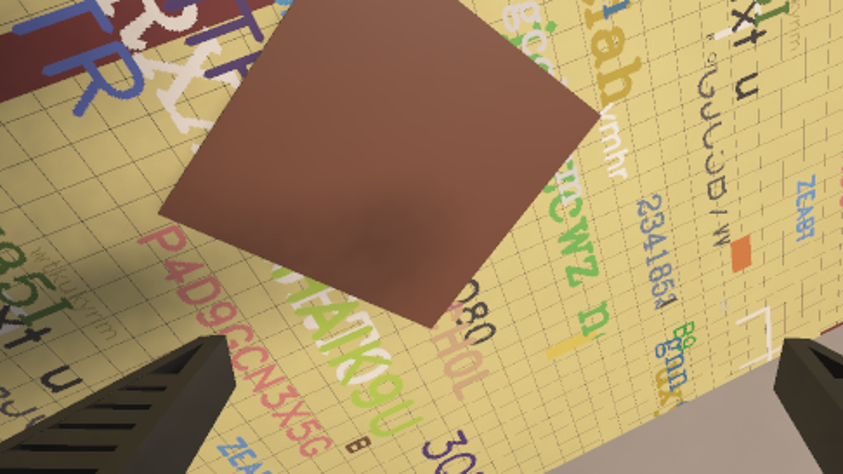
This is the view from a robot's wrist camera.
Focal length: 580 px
Prompt: How far above or below the gripper's pointing line is the tile in the wrist camera image? Answer in inches. Leave out the unit. Count down as positive.
Response: -0.4

Prompt: Left or right of the gripper: point <642, 339>?
Response: right

Prompt: Going 7 inches along the direction the fingers point: short of the tile still? True or false?
Response: false

Prompt: If the gripper were to line up with the tile, would it shift left or right?
Response: left

Prompt: Question for the scene: gripper goes 7.8 inches ahead in its facing direction — is point <642, 339> still beyond it? True or false?
Response: false

